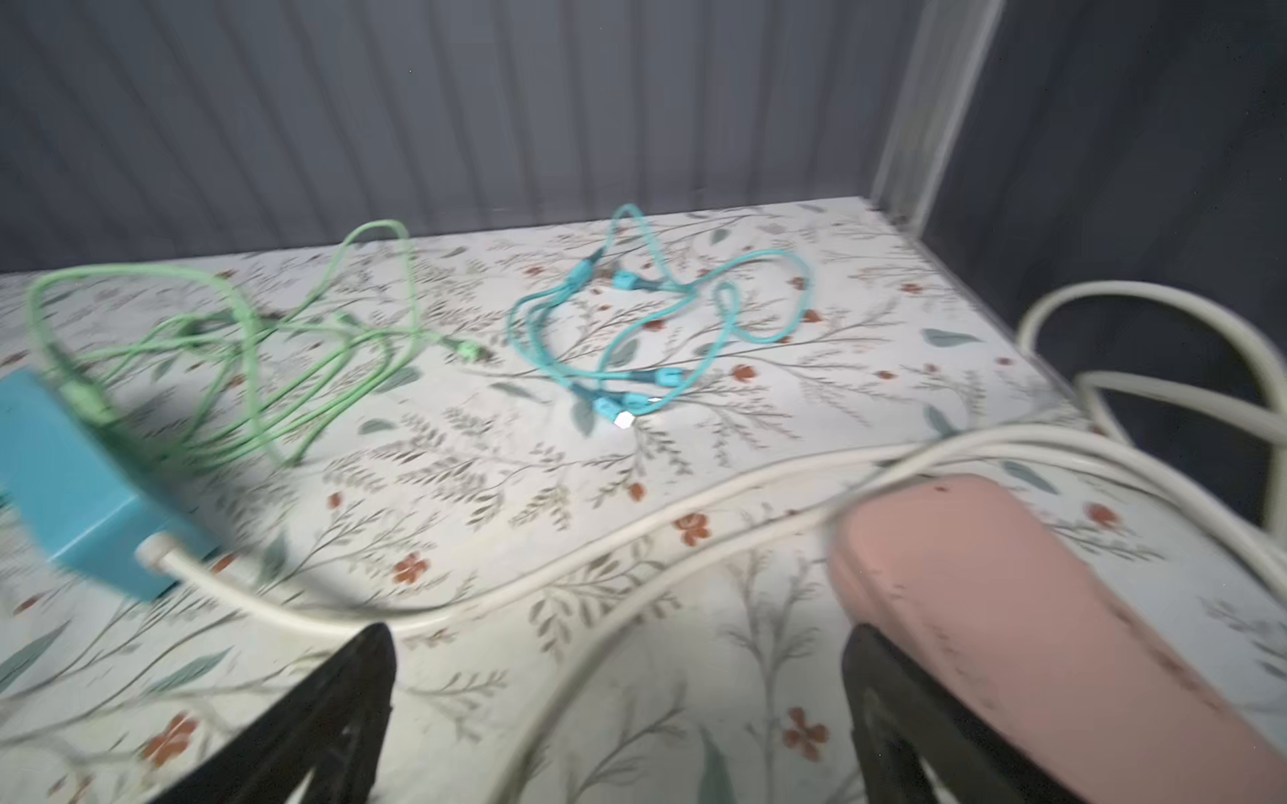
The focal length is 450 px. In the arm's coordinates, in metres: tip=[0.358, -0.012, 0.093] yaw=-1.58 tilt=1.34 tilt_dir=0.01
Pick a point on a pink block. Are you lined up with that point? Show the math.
Pink block: pixel (1009, 626)
Going straight down, the gripper lands at: (640, 766)
Gap right in the picture ≈ 0.118 m
Gap up in the picture ≈ 0.025 m
Picture right, in the arm's axes = (cos(yaw), sin(yaw)) = (cos(-1.58), sin(-1.58)) = (-0.009, -1.000)
Picture up, in the arm's axes = (-sin(yaw), cos(yaw)) = (1.000, -0.009)
Move = gap right * picture right + gap up * picture up = 0.118 * (-0.009, -1.000) + 0.025 * (1.000, -0.009) = (0.024, -0.118) m
Target = tip + move = (0.358, -0.012) + (0.024, -0.118) = (0.382, -0.130) m
Length of the move = sqrt(0.024^2 + (-0.118)^2) = 0.120 m
Lined up (within 0.02 m)? 0.120 >= 0.02, so no
